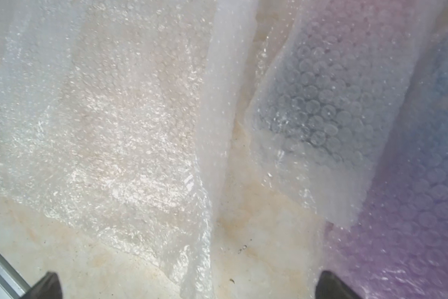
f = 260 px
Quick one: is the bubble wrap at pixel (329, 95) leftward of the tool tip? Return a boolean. False
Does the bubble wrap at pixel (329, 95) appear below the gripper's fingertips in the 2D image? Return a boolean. False.
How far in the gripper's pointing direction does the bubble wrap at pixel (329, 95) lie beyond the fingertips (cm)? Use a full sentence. Projected onto the approach axis, the distance from the fingertips to the bubble wrap at pixel (329, 95) comes to 11.0 centimeters.
